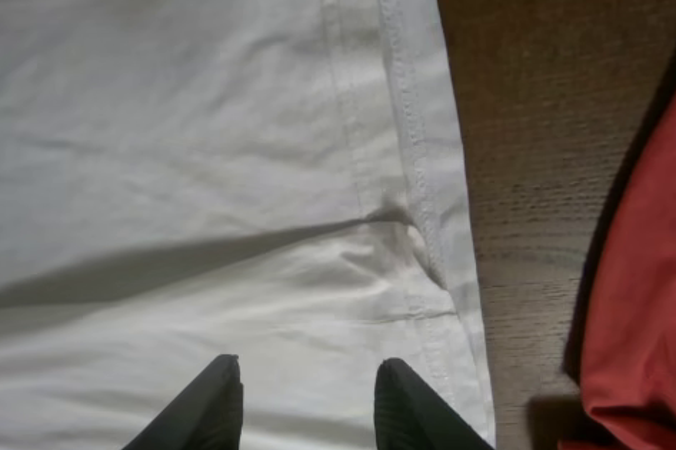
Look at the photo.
Robot, how far forward along the gripper's pointing direction is the cloth at (147, 119) from your fingertips?
Options: 12.9 cm | 7.2 cm
-> 12.9 cm
Please say if the cloth at (147, 119) is on the left or right of the tool.
Options: left | right
-> left
Is the red-orange garment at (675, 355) inside 8 cm of the manipulator's finger tips?
Options: Yes | No
-> No
Robot, how far up or down in your own frame do you need to shift to line up with the cloth at (147, 119)?
Options: 2.3 cm down | 2.3 cm up
-> 2.3 cm up
